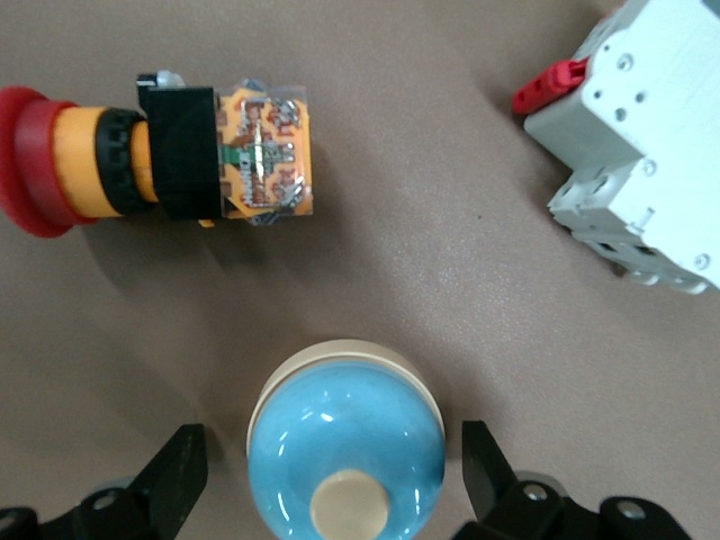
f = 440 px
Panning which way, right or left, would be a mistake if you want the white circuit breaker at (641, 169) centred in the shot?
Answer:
left
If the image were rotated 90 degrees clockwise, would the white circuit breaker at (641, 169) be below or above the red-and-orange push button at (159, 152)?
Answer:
below
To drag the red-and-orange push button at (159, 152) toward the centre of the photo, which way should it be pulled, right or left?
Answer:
right
